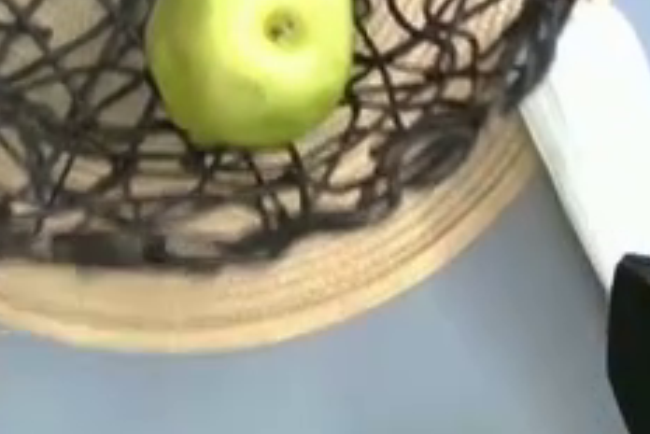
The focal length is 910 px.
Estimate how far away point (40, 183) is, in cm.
33.7
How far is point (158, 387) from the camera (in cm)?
34.9
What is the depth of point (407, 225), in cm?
36.3
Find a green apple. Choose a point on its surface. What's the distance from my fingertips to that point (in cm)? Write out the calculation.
Where the fingertips would meet: at (314, 308), depth ~ 10.9 cm
Green apple: at (253, 18), depth ~ 29.0 cm
Forward = object depth - fingertip depth = 29.0 - 10.9 = 18.1 cm
Right of the fingertips ~ -0.2 cm
Down from the fingertips ~ -6.1 cm
Distance = sqrt(forward**2 + right**2 + down**2) = sqrt(18.1**2 + (-0.2)**2 + (-6.1)**2) = 19.1 cm
